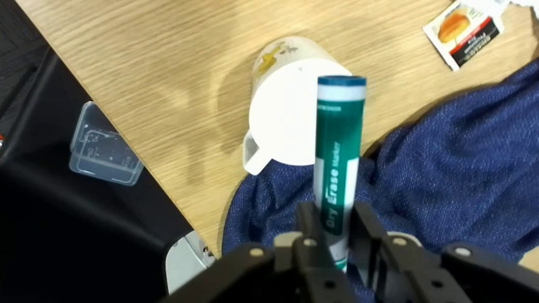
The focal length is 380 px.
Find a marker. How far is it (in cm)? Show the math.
Location: (338, 169)
Endpoints: (314, 171), (357, 173)
Apparent size = sqrt((357 - 314)^2 + (173 - 171)^2) = 43 px
True size ≈ 1.7 cm
Depth = focal length * true size / apparent size = 380 * 1.7 / 43 = 15.0 cm
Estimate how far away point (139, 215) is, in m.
0.786
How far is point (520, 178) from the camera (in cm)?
40.5
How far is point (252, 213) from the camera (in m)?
0.465
